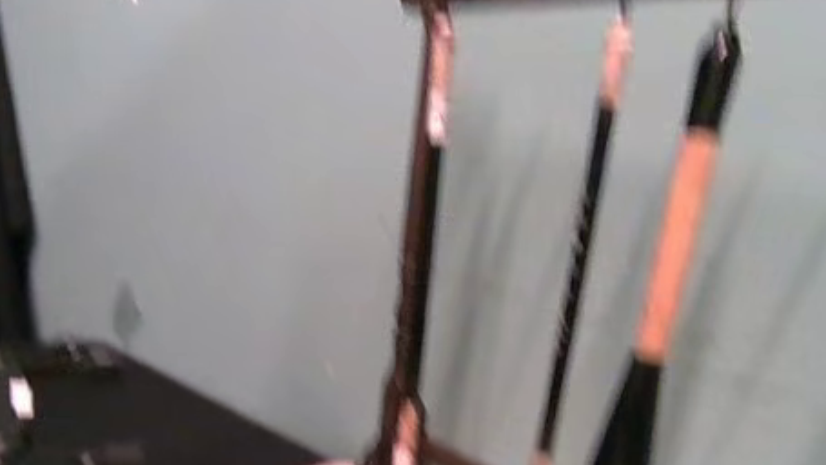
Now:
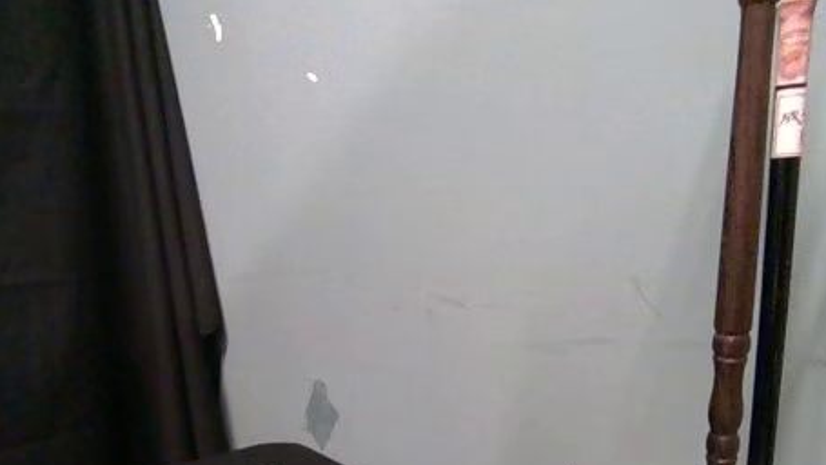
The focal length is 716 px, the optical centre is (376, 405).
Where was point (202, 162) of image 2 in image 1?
[15, 57]
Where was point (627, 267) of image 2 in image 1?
[374, 206]
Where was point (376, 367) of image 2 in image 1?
[177, 274]
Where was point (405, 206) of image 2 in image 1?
[207, 131]
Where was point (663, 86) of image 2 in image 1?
[404, 65]
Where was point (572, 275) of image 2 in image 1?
[335, 207]
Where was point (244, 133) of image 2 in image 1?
[59, 36]
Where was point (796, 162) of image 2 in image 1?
[441, 150]
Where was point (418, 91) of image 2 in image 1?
[222, 30]
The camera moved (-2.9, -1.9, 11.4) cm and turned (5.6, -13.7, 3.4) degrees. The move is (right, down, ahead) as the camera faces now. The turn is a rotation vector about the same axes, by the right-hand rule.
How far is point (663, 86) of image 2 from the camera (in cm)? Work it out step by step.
Same point in image 1: (404, 65)
Lens distortion: small
Without the rotation = (404, 65) rotated by (-5.6, 13.7, -3.4) degrees = (557, 131)
Parallax in x = 557 - 663 = -106 px
Pixels from centre = 557 - 376 = 181 px
Depth = (focal length * move right - pixels from centre * move ahead) / parallax = (716 * (-2.9) - 181 * 11.4) / (-106) = (-2076.4 - 2063.4) / (-106) = -4139.8 / (-106) = 39.1 cm
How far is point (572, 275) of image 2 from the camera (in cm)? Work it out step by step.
Same point in image 1: (335, 207)
Lens distortion: small
Without the rotation = (335, 207) rotated by (-5.6, 13.7, -3.4) degrees = (497, 276)
Parallax in x = 497 - 572 = -75 px
Pixels from centre = 497 - 376 = 121 px
Depth = (focal length * move right - pixels from centre * move ahead) / parallax = (716 * (-2.9) - 121 * 11.4) / (-75) = (-2076.4 - 1379.4) / (-75) = -3455.8 / (-75) = 46.1 cm
